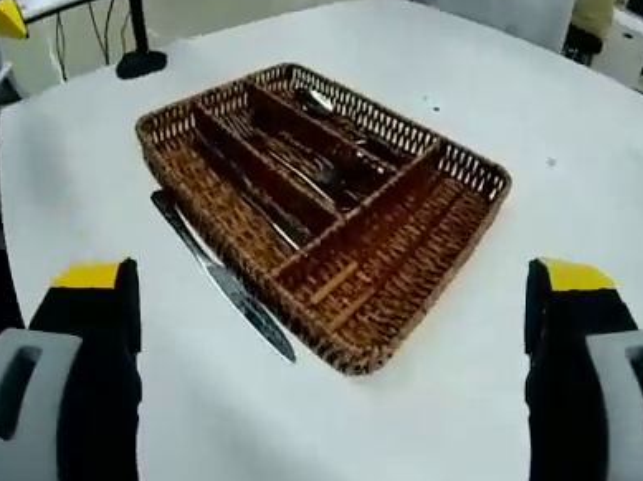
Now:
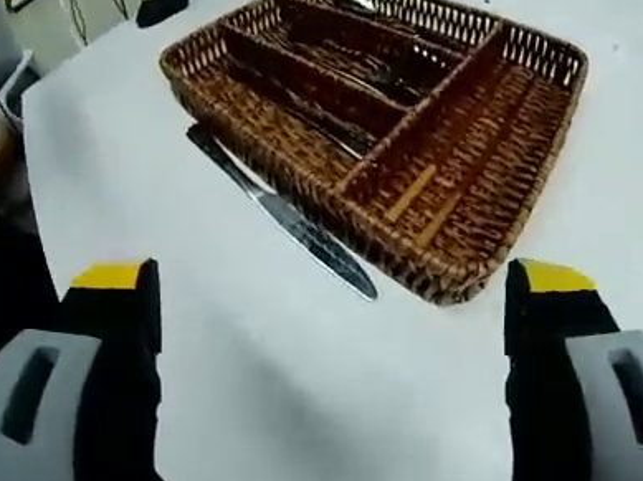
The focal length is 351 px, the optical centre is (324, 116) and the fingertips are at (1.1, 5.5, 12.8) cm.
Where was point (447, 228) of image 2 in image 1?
[359, 315]
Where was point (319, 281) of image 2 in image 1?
[250, 341]
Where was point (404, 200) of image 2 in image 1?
[326, 288]
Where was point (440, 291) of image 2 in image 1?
[345, 363]
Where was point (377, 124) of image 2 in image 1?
[314, 222]
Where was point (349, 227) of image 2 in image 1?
[278, 304]
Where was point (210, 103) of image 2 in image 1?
[176, 181]
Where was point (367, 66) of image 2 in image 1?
[315, 165]
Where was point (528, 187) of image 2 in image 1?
[431, 289]
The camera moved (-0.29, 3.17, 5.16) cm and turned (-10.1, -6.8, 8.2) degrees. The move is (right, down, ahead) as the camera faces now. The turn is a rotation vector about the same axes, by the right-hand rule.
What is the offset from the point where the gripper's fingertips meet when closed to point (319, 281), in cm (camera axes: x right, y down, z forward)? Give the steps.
Match in image 1: (250, 341)
Lens distortion: too large to triangulate
Depth by eye ≈ 20.0 cm
Right of the camera ≈ -0.3 cm
Down from the camera ≈ 10.3 cm
From the fingertips = (right, down, depth) − fingertips = (-0.3, 10.3, 20.0) − (1.1, 5.5, 12.8) = (-1.4, 4.8, 7.2) cm
Between the fingers? no
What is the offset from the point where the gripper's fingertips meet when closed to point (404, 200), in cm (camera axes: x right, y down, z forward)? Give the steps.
Match in image 1: (326, 288)
Lens distortion: large, but it has little effect on this depth
With the camera's turn undone = (326, 288) rotated by (10.1, 6.8, -8.2) degrees = (385, 213)
Parallax in x = 385 − 404 = -19 px
Pixels from centre = 385 − 324 = 61 px
Depth = (focal length × move right − pixels from centre × move ahead) / parallax = (351 × (-0.29) − 61 × 5.16) / (-19) = (-101.79 − 314.76) / (-19) = -416.55 / (-19) = 21.9 cm
Right of the camera ≈ 5.2 cm
Down from the camera ≈ 5.5 cm
From the fingertips = (right, down, depth) − fingertips = (5.2, 5.5, 21.9) − (1.1, 5.5, 12.8) = (4.1, 0.0, 9.1) cm
Between the fingers? no
